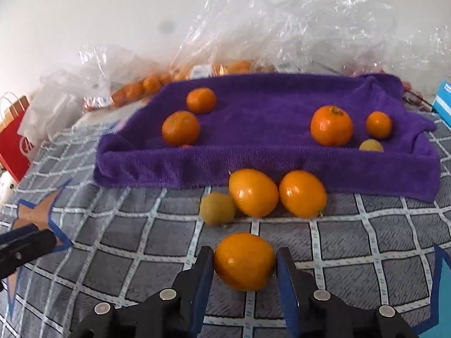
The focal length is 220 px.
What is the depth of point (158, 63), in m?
0.420
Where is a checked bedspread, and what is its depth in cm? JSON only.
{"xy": [366, 240], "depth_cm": 13.8}
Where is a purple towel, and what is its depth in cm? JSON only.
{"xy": [269, 164], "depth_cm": 16.4}
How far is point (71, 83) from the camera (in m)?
0.288
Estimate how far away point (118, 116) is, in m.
0.341
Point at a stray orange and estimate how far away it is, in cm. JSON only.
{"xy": [244, 261], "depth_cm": 10.5}
